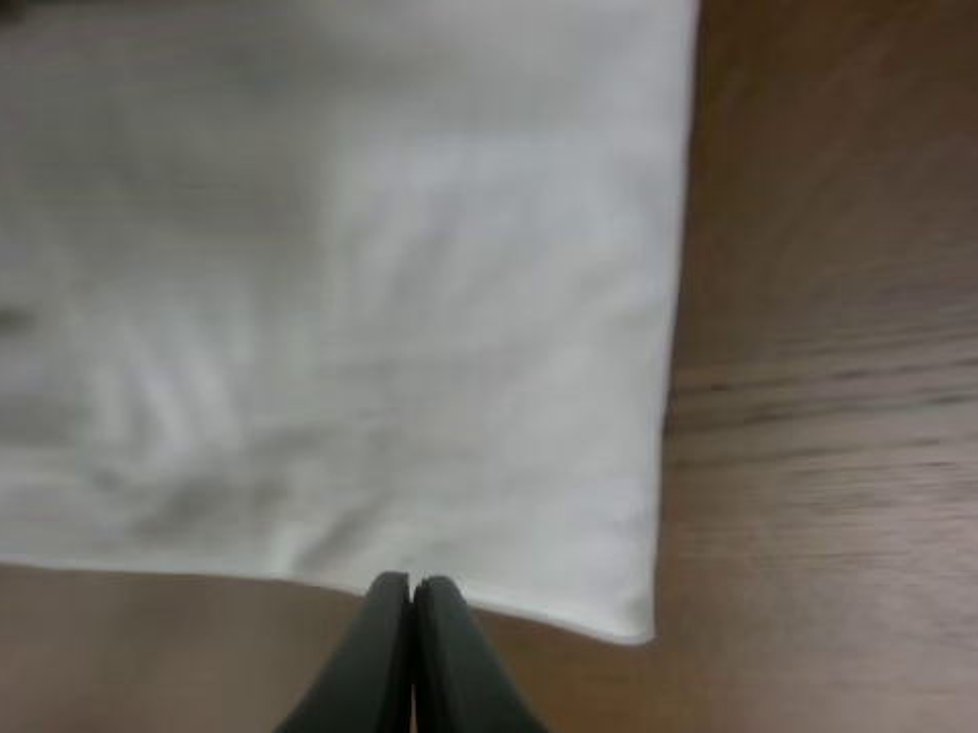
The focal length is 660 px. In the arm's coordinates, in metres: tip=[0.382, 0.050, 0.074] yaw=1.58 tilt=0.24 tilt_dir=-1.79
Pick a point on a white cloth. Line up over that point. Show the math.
White cloth: pixel (339, 192)
Going straight down, the gripper lands at: (490, 379)
Offset right in the image ≈ -0.040 m
Offset up in the image ≈ 0.047 m
Image right, in the arm's axes = (cos(yaw), sin(yaw)) = (cos(1.58), sin(1.58)) = (-0.009, 1.000)
Image up, in the arm's axes = (-sin(yaw), cos(yaw)) = (-1.000, -0.009)
Move = offset right × image right + offset up × image up = -0.040 × (-0.009, 1.000) + 0.047 × (-1.000, -0.009) = (-0.047, -0.040) m
New position = tip + move = (0.382, 0.050) + (-0.047, -0.040) = (0.335, 0.010) m
Length of the move = √((-0.047)² + (-0.040)²) = 0.062 m
Lined up already (within 0.02 m)? 0.062 ≥ 0.02, so no
